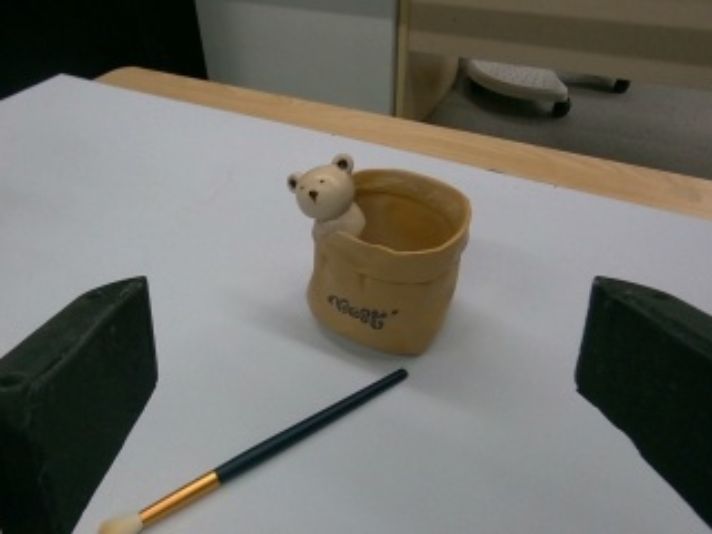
Question: does the tan bag-shaped cup at (388, 259) sit closer to the lens than point (630, 192) does
Answer: yep

Question: does the dark-handled paintbrush at (261, 457) sit closer to the lens than point (230, 230) does
Answer: yep

Question: does point (503, 201) sit closer to the lens than point (626, 448) does
Answer: nope

Question: does point (681, 359) sit closer to the lens than point (417, 185) does
Answer: yep

Question: Say the depth of point (410, 203). (in centimetres) Roughly is fine.
Answer: about 27 cm

Question: Find the distance between the tan bag-shaped cup at (388, 259) and the dark-handled paintbrush at (261, 457). (in centimetres) Roughly is fine.
Answer: about 11 cm

Question: Please compute the straight-line distance between point (417, 185) and point (681, 359). (in centimetres) Roughly is fine.
Answer: about 20 cm

